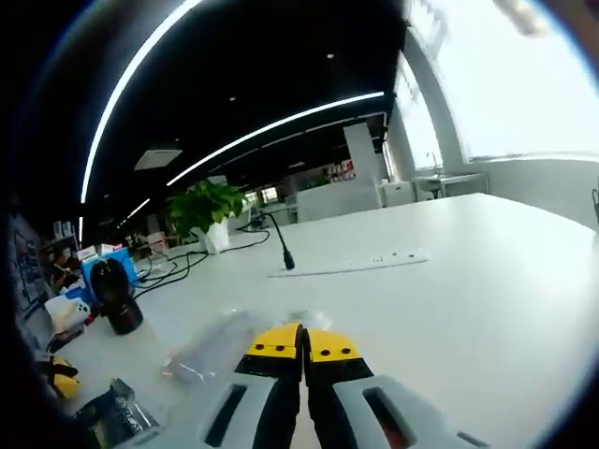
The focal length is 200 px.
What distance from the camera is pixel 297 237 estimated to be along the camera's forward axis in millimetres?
667

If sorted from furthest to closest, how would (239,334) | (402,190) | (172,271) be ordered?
(402,190) > (172,271) > (239,334)

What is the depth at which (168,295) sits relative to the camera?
0.371m

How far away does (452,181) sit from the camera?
1.126 m

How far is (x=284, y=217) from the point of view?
4.043 m

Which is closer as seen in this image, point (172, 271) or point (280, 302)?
point (280, 302)

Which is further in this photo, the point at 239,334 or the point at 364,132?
the point at 364,132

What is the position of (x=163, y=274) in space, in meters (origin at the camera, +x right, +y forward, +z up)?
(-0.548, 0.570, -0.163)

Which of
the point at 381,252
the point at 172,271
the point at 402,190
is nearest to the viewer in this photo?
the point at 381,252

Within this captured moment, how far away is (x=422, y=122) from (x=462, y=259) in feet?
9.749

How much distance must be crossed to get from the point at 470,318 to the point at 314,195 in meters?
0.973

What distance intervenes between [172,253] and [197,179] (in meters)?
4.427

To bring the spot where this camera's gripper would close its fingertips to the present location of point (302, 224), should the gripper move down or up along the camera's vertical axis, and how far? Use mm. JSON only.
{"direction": "up", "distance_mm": 85}

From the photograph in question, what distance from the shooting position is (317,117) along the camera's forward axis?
4033 millimetres

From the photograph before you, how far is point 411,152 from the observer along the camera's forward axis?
3.404 m

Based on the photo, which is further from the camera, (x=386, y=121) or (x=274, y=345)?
(x=386, y=121)

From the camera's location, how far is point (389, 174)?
5325mm

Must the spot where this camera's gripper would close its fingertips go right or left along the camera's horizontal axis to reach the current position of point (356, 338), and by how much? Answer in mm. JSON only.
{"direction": "right", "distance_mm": 31}

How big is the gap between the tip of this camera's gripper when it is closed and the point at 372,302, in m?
0.109

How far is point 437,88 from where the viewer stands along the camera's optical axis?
1342mm

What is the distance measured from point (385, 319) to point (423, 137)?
3.220 meters

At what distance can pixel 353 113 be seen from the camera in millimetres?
4024

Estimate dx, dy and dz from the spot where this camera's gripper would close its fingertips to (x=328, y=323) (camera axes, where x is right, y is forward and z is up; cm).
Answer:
(0.8, 7.0, -4.5)

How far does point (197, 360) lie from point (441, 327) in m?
0.242

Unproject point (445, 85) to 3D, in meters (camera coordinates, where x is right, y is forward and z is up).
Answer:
(1.283, 1.177, 1.393)

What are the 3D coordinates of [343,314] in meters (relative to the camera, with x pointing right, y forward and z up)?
(0.036, 0.207, -0.095)

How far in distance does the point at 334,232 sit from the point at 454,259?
0.389 meters
